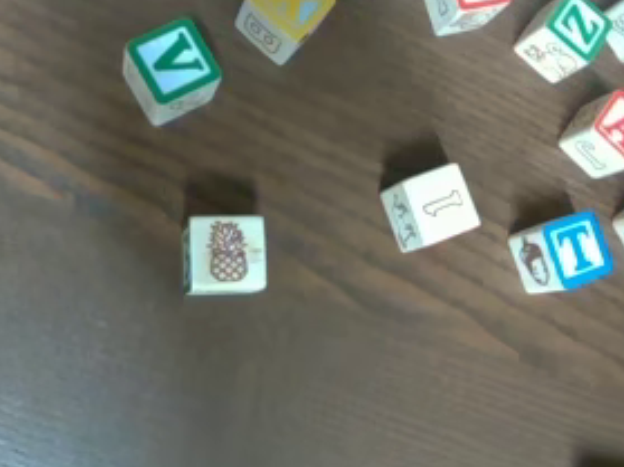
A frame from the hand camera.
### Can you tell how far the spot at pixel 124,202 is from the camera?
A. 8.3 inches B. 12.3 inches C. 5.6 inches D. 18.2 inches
B

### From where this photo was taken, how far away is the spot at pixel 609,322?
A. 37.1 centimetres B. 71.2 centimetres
A

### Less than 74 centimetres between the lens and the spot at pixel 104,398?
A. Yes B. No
A

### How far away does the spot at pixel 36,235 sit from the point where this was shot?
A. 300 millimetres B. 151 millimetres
A

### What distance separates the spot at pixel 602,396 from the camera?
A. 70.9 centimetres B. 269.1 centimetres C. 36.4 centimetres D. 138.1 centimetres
C

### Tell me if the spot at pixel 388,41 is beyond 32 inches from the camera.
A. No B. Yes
A

